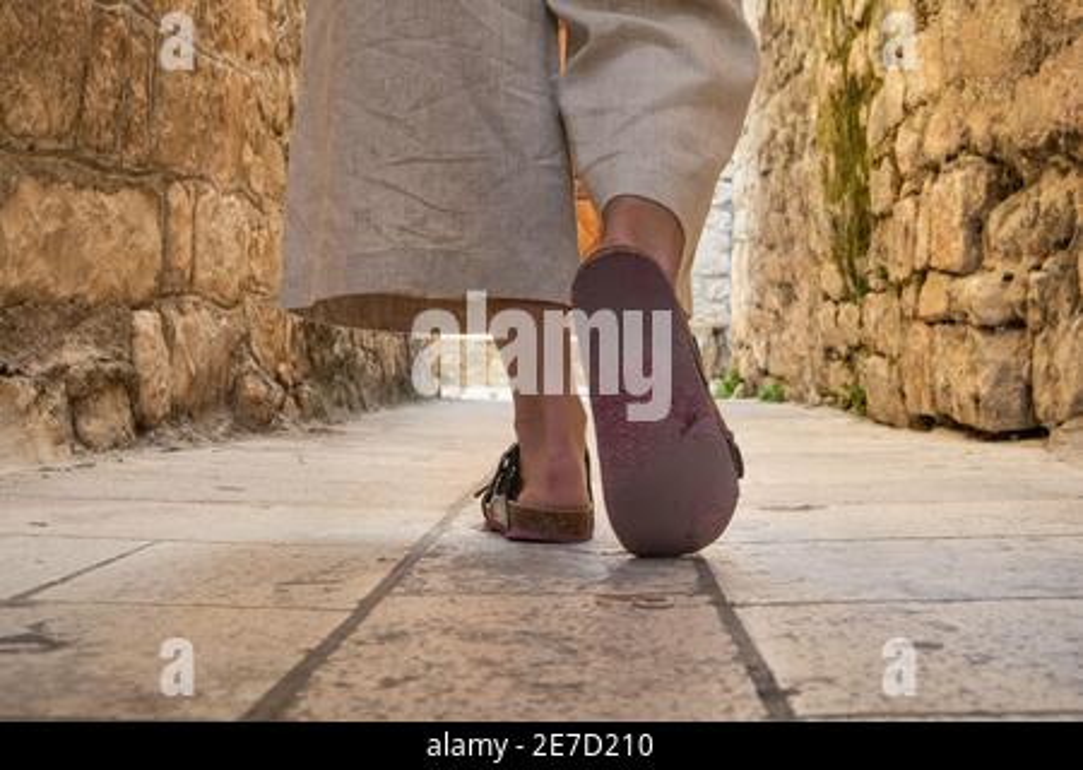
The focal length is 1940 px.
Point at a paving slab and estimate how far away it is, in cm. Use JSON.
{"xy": [535, 662], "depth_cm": 125.6}
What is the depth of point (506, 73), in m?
1.578
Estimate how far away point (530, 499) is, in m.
1.756
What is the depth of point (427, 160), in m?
1.590
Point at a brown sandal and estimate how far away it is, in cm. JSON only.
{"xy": [665, 451], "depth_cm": 151.8}
